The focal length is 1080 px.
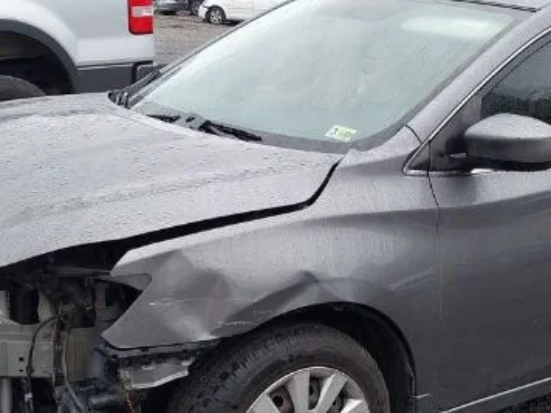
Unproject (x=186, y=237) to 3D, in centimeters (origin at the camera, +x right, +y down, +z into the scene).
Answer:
(-24, 8, 293)

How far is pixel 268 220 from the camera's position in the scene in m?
3.04

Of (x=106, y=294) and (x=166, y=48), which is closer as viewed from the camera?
(x=106, y=294)

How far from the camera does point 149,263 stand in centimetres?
286

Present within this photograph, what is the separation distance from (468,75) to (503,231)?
1.68 feet

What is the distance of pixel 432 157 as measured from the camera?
334 cm

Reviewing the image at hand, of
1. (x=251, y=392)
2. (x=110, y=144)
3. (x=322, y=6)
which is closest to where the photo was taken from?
(x=251, y=392)

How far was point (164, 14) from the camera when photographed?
40.2 meters

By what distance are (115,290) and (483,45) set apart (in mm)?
1455

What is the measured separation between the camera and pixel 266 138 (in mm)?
3539

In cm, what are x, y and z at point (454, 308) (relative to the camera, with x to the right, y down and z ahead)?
(56, 32, 334)

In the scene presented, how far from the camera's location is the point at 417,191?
10.8 ft

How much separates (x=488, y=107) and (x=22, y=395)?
1678 millimetres

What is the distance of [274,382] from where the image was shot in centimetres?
302

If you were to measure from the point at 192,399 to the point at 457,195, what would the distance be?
3.41ft

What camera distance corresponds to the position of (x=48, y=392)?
10.6 feet

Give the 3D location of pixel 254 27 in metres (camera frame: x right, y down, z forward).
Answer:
(-0.08, -0.73, 4.52)

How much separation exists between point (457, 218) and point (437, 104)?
370mm

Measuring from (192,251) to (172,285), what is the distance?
0.35 feet

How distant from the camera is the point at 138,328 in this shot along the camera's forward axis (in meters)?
2.84

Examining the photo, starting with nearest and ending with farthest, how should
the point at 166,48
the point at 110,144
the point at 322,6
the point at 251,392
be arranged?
the point at 251,392 → the point at 110,144 → the point at 322,6 → the point at 166,48

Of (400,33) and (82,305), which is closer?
(82,305)

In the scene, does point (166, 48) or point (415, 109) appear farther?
point (166, 48)
